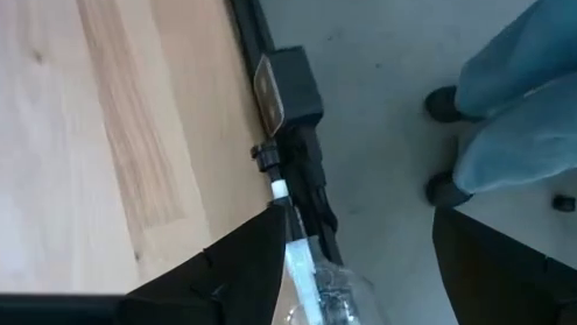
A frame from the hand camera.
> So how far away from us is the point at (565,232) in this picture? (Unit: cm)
About 106.3 cm.
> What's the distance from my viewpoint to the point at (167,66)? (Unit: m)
About 0.273 m.
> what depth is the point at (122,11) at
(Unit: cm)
About 27.6 cm.
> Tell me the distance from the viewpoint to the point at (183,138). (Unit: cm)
About 26.4 cm.
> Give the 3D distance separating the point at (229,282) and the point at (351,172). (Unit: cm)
About 102.2 cm.
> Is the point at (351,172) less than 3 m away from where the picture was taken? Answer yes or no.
Yes.
